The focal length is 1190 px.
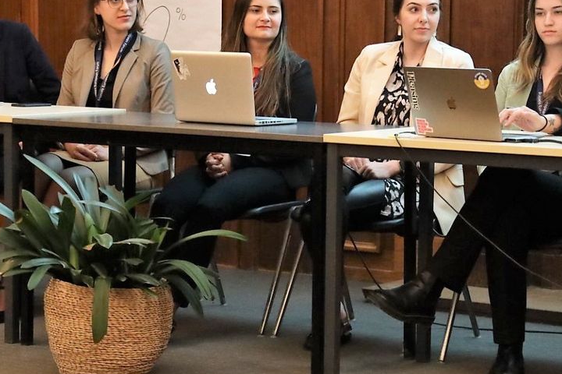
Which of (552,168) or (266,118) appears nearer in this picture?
(552,168)

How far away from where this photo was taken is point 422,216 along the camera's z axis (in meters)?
3.77

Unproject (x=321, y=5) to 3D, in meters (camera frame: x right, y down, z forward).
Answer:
(0.17, -0.78, 5.14)

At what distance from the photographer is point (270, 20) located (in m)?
4.27

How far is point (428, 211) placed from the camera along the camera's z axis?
3.75 metres

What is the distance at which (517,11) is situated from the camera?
4.63m

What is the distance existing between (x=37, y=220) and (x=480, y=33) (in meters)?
2.06

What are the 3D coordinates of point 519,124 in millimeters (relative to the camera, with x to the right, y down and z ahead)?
(694, -183, 3435)

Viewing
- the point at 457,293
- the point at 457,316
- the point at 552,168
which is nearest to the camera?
the point at 552,168

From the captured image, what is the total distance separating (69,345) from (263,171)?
40.1 inches

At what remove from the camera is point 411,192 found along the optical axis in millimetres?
3782

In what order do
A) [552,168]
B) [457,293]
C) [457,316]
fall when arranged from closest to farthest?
[552,168] < [457,293] < [457,316]

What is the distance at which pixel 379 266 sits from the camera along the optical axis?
5.16 metres

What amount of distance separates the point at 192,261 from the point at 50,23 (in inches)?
86.8

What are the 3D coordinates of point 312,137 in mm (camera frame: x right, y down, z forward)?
(89, -140, 3342)

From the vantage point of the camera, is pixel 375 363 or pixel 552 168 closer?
pixel 552 168

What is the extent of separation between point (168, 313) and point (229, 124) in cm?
61

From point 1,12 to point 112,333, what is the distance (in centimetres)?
295

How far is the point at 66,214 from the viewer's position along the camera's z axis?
349 centimetres

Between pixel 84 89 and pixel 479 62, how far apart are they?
1569mm

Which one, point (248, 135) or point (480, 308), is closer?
point (248, 135)

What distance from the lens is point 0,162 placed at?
4.56 metres

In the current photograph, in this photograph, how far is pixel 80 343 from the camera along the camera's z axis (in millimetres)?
3431
